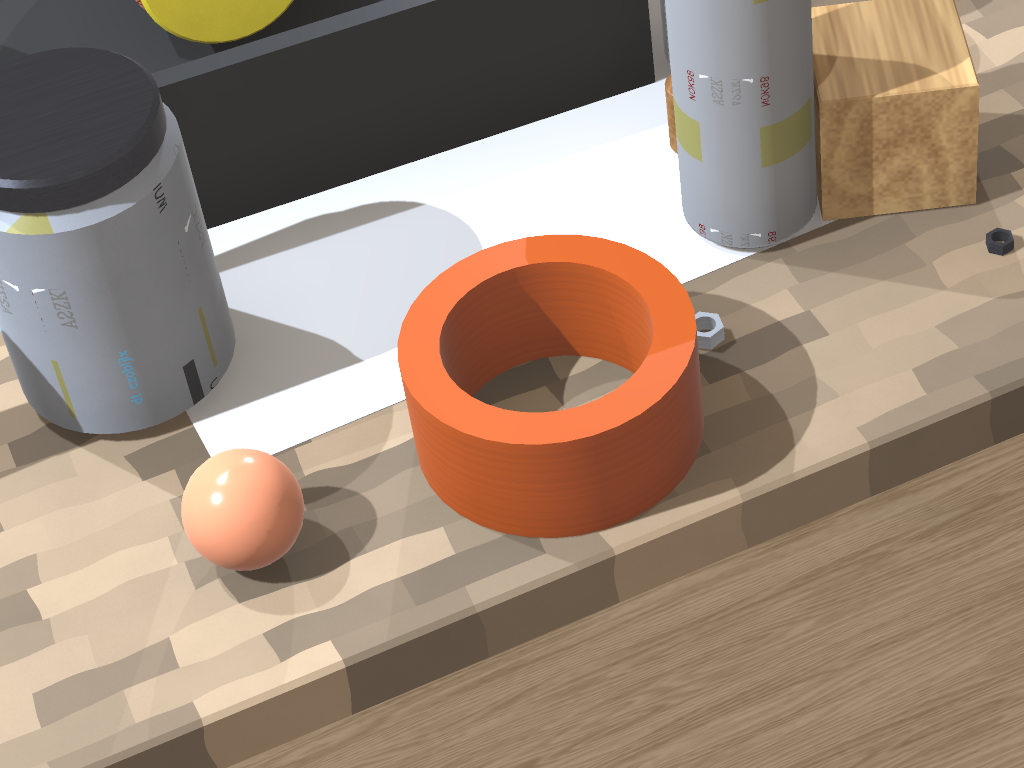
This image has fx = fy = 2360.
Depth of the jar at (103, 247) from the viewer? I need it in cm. The jar at (103, 247) appears at a camera distance of 81.8 cm.
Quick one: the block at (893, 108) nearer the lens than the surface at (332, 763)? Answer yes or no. yes
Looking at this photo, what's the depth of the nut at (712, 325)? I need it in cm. From the lens, the nut at (712, 325) is about 88.9 cm away.
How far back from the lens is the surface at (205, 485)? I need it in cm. Measured from the camera, the surface at (205, 485) is 80.9 cm away.
